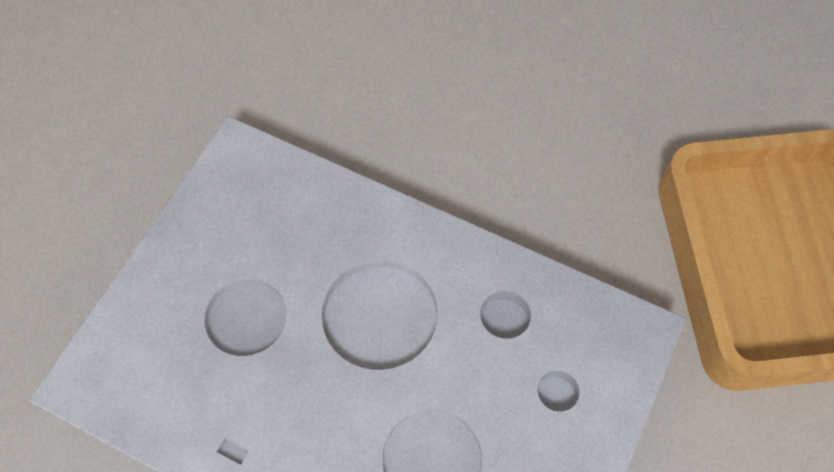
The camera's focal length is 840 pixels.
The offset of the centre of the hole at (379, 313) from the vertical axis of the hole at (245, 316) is 49 mm.
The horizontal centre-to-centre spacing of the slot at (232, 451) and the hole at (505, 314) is 107 mm.
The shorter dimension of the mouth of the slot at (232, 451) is 5 mm.
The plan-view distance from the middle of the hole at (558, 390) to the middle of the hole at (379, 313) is 69 mm.
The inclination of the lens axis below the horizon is 65°.
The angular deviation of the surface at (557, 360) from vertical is 90°.
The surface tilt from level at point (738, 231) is 0°.
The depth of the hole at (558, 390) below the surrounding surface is 9 mm.
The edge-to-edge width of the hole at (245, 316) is 30 mm.
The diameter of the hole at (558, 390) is 15 mm.
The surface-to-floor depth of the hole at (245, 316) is 5 mm.
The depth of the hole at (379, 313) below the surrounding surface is 7 mm.
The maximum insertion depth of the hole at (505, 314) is 9 mm.
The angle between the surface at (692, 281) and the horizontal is 90°.
